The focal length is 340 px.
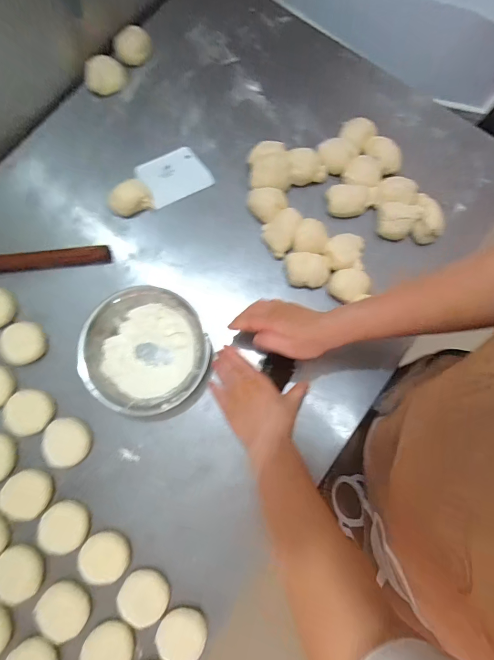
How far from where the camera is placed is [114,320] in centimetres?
55.3

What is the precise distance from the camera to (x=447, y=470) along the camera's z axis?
0.810 ft

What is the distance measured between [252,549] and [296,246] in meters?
0.486

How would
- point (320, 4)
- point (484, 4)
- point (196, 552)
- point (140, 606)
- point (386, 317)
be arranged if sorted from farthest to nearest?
point (320, 4) → point (484, 4) → point (196, 552) → point (140, 606) → point (386, 317)

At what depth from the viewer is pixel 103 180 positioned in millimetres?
730

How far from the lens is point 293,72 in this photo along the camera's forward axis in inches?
25.94

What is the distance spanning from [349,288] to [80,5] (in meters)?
0.684

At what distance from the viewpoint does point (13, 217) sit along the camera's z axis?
2.338 ft

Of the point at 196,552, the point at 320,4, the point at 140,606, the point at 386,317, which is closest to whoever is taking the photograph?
the point at 386,317

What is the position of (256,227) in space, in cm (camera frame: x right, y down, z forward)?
(1.7, -18.3, 60.7)

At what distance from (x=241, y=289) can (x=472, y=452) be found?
43.5cm

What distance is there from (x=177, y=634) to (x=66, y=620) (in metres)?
0.155

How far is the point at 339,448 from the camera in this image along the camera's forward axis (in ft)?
1.786

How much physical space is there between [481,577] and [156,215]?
637mm

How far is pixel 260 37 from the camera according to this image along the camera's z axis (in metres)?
0.682

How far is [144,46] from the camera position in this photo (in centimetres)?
64.5

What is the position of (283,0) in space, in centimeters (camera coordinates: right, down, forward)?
(8.8, -79.4, 82.0)

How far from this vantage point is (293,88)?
65.3cm

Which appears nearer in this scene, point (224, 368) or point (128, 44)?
point (224, 368)

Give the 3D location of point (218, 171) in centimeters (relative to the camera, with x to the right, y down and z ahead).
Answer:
(-5.2, -29.2, 62.5)

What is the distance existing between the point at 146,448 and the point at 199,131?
1.908 ft

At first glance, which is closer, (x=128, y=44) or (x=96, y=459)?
(x=96, y=459)

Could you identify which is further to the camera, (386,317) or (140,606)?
(140,606)
